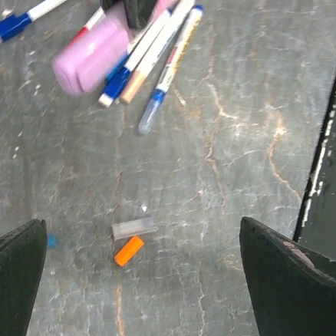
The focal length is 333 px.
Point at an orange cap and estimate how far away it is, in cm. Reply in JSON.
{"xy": [128, 250], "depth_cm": 31.7}
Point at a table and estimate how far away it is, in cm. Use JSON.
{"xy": [215, 153], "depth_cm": 33.2}
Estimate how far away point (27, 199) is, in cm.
31.0
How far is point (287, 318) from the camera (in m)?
0.10
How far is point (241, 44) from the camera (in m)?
0.33
